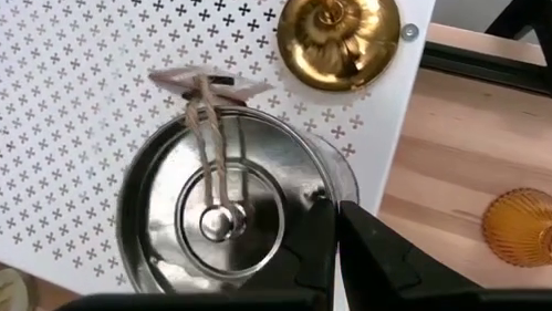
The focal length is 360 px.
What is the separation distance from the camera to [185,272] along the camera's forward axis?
4.96 inches

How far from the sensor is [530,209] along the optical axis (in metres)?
0.273

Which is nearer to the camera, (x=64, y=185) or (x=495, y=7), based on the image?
(x=64, y=185)

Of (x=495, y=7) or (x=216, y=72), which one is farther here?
(x=495, y=7)

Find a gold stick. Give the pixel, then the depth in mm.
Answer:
(339, 16), 175 mm

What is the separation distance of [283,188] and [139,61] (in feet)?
0.516

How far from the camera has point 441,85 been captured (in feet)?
1.059

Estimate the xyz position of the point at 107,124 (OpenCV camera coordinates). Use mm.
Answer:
(-105, -20, 233)

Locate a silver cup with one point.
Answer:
(221, 214)

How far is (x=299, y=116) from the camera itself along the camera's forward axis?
0.199 metres

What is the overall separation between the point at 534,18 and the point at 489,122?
0.094m

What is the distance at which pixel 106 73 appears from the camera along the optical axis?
0.235 m

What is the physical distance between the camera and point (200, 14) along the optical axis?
21.9cm

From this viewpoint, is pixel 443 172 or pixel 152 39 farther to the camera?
pixel 443 172

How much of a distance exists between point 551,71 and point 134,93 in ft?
1.067

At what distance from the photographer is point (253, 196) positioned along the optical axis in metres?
0.121

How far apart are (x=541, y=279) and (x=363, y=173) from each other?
0.241m

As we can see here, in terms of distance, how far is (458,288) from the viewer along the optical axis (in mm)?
55

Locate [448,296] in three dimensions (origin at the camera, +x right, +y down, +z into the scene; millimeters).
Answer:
(20, 17, 41)
